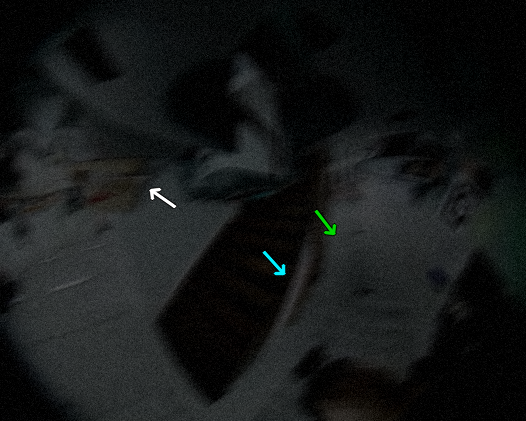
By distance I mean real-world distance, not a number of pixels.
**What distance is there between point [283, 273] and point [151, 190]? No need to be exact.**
1673 mm

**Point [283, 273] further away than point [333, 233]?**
no

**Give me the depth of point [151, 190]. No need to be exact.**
1126 mm

